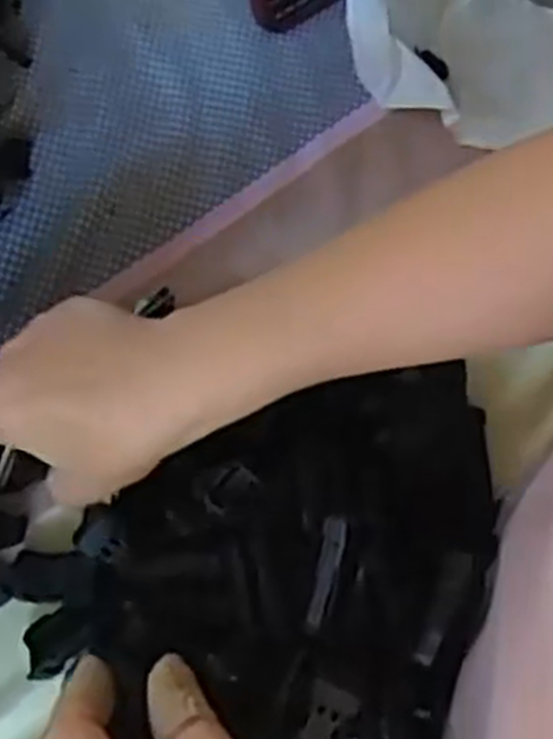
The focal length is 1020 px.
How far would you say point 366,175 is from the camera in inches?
21.95

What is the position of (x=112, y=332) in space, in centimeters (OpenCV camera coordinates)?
(-6.6, -1.6, 41.7)

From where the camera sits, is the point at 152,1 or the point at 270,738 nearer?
the point at 270,738

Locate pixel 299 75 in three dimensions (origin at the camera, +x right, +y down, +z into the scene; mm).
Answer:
(14, -178, 601)

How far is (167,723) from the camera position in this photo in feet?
1.17

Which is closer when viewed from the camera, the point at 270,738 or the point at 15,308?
the point at 270,738

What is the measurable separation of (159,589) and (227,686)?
0.161ft

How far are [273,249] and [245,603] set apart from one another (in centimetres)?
20.6

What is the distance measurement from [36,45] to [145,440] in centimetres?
29.9

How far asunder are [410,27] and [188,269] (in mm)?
200

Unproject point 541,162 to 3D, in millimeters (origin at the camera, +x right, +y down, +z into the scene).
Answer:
(92, -71, 346)

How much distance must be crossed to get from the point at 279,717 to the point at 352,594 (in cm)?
5.1

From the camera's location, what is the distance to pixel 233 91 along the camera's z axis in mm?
596

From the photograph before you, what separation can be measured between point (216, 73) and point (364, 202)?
0.13 meters

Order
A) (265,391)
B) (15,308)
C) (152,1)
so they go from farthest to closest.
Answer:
(152,1) → (15,308) → (265,391)

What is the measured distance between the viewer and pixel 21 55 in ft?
1.90

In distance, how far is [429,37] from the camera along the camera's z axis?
1.927 ft

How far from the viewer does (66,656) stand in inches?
17.70

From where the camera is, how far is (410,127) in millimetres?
559

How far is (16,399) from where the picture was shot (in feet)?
1.35

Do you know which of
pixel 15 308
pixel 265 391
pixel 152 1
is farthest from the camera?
pixel 152 1

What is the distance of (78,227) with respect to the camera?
1.821 ft

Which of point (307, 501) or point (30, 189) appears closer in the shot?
point (307, 501)
